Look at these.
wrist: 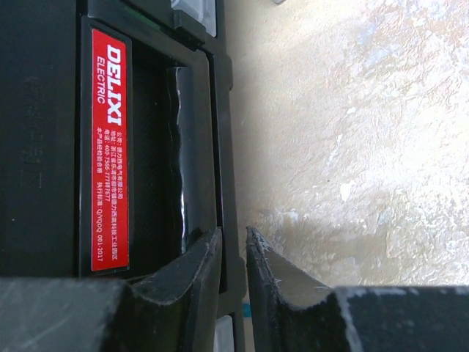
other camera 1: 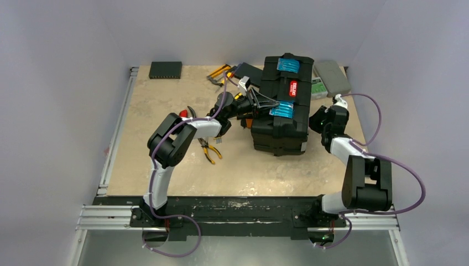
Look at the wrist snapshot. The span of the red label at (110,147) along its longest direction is 8 cm.
